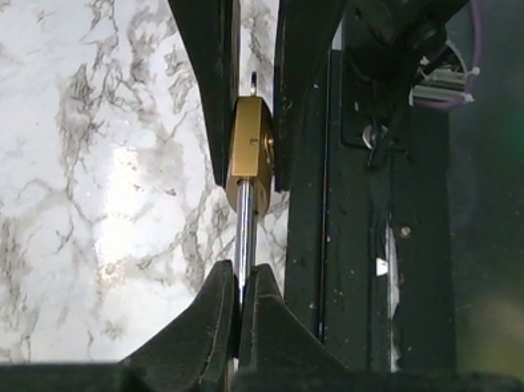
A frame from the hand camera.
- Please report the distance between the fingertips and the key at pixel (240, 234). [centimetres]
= 1.4
